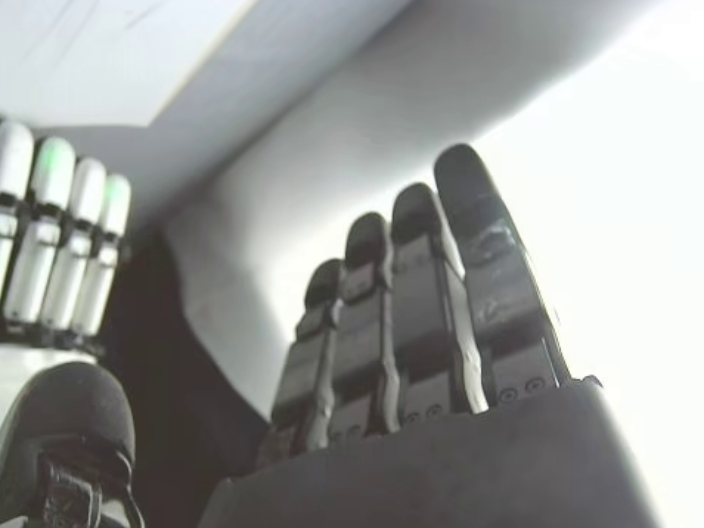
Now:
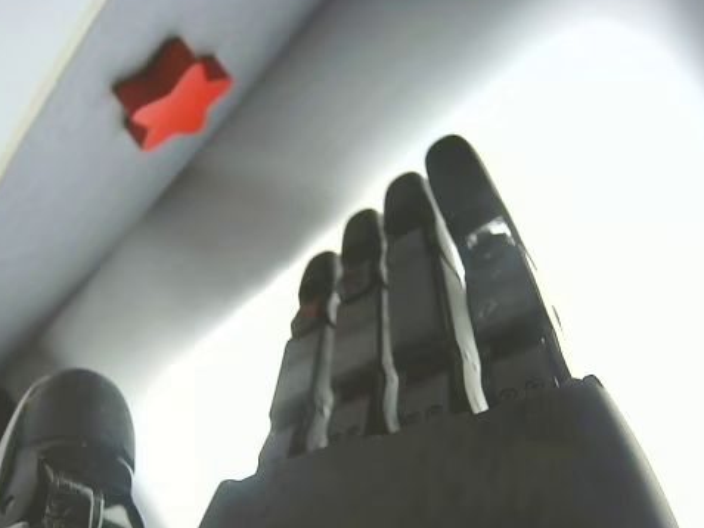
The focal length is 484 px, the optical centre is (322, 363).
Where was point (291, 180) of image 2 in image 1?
[540, 16]
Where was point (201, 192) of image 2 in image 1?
[428, 25]
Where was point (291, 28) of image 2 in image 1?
out of view
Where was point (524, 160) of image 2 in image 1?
out of view
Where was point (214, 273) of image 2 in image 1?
[419, 121]
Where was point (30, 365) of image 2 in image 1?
[197, 210]
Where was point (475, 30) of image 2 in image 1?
out of view
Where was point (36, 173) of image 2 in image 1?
out of view
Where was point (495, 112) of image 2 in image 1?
out of view
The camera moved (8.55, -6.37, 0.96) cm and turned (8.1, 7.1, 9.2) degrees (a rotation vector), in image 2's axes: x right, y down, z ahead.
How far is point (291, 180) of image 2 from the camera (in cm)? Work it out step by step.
Same point in image 1: (540, 16)
Lens distortion: small
Corrected for the turn = (540, 16) rotated by (-8.1, -7.1, -9.2) degrees = (411, 100)
Disparity in x = 411 - 291 = 120 px
Pixels from centre = 411 - 322 = 89 px
Depth = (focal length × move right - pixels from centre × move ahead) / disparity = (484 × 8.55 - 89 × 0.96) / 120 = (4138.2 - 85.44) / 120 = 4052.76 / 120 = 33.8 cm
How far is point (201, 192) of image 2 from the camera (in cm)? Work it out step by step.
Same point in image 1: (428, 25)
Lens distortion: small
Corrected for the turn = (428, 25) rotated by (-8.1, -7.1, -9.2) degrees = (316, 115)
Disparity in x = 316 - 201 = 115 px
Pixels from centre = 316 - 322 = -6 px
Depth = (focal length × move right - pixels from centre × move ahead) / disparity = (484 × 8.55 - (-6) × 0.96) / 115 = (4138.2 - (-5.76)) / 115 = 4143.96 / 115 = 36.0 cm
